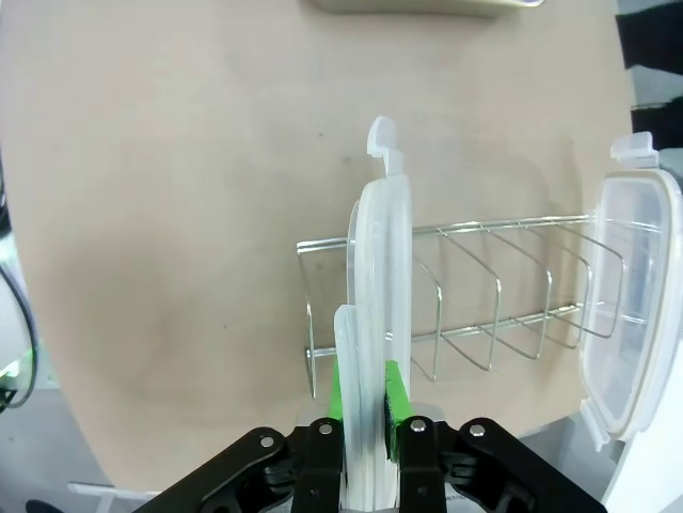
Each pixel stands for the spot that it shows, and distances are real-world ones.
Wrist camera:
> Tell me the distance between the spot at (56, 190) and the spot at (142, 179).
3.2 in.
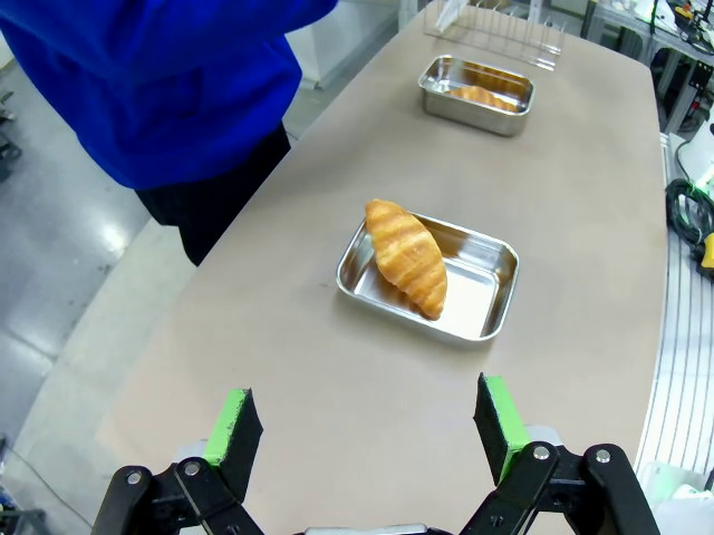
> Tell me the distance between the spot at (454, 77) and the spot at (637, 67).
21.0 in.
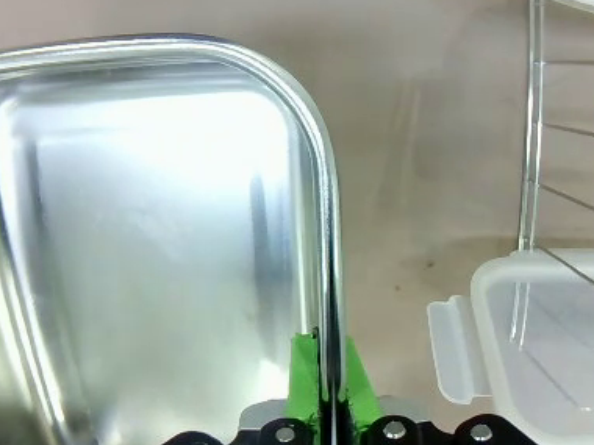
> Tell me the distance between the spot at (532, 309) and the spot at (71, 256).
11.8 in.
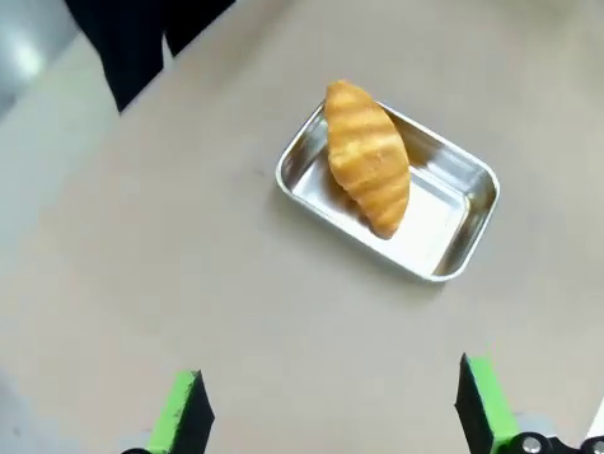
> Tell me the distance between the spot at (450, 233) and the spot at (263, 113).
9.0 in.
